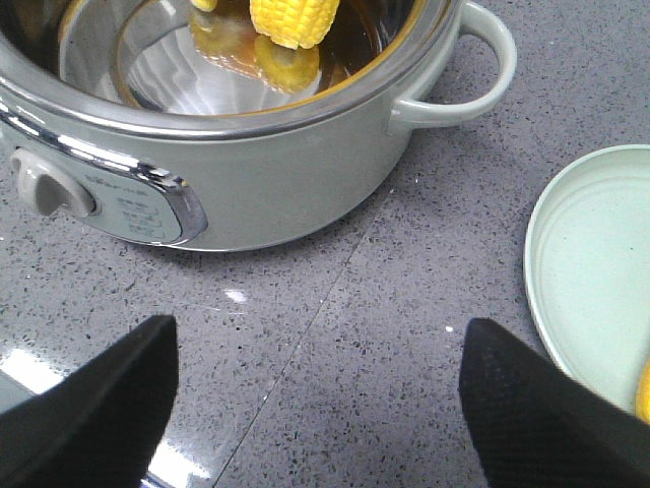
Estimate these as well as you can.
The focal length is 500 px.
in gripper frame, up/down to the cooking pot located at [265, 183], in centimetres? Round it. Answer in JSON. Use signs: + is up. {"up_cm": 1}
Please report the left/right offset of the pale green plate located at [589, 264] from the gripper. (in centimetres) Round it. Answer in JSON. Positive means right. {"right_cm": 17}
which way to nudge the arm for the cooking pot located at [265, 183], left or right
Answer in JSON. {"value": "left"}
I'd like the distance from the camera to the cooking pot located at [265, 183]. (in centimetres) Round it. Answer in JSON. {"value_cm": 22}
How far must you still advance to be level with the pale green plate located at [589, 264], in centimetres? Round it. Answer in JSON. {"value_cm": 19}
